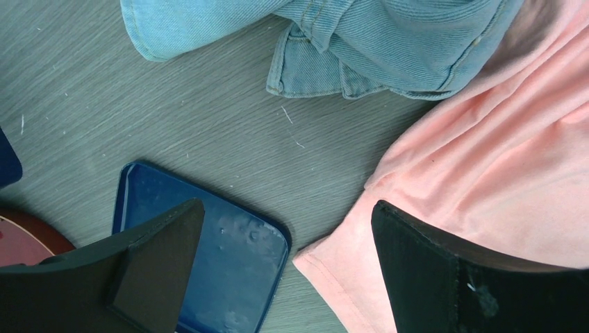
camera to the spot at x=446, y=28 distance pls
12.2 centimetres

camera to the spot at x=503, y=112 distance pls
18.4 centimetres

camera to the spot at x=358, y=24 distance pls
14.1 centimetres

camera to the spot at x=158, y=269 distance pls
10.1 centimetres

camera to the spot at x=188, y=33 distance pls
19.5 centimetres

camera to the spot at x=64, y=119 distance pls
31.4 centimetres

